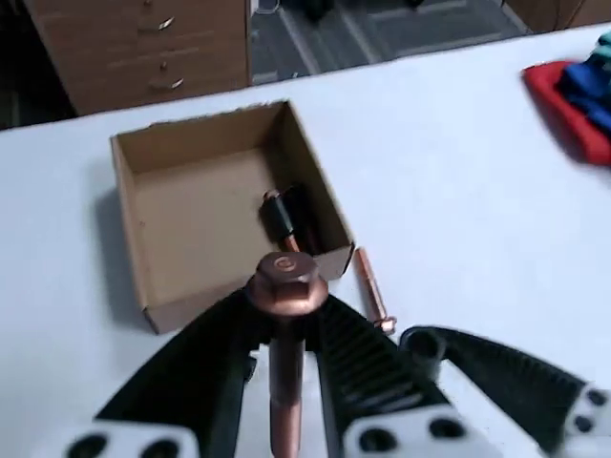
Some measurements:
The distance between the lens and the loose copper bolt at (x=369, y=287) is 34.2 cm.
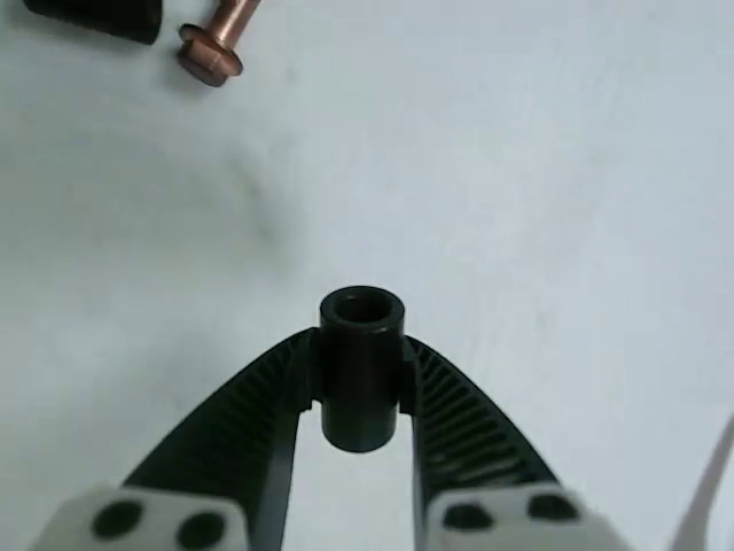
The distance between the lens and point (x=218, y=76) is 15.9 cm.
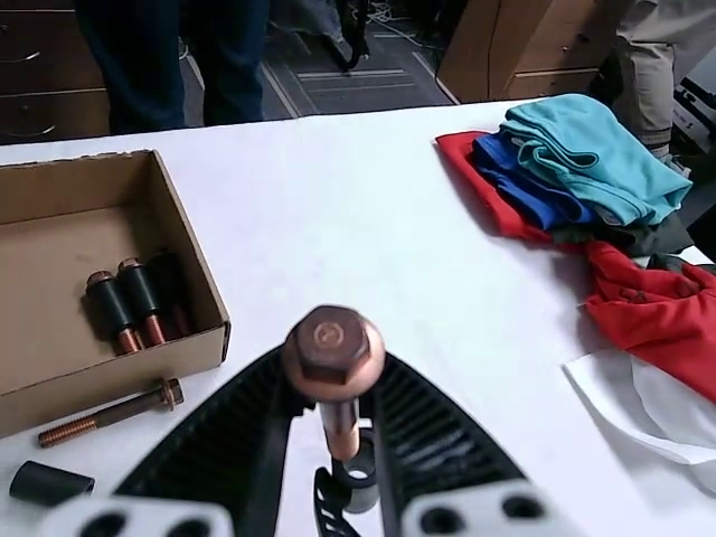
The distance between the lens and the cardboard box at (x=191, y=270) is 33.1 cm.
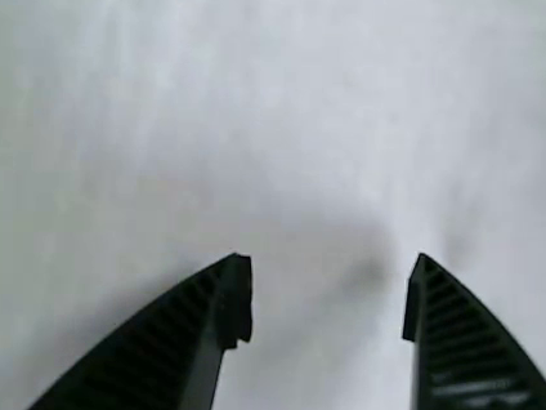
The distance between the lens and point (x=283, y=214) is 13.3 cm.
